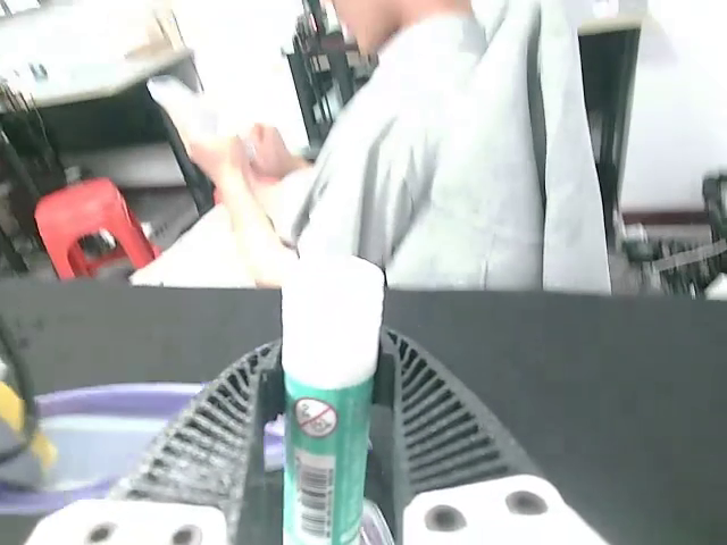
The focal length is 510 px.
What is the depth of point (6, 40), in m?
2.565
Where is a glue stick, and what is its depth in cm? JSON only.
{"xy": [332, 294], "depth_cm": 10.4}
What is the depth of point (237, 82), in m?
2.328
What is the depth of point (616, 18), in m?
1.467
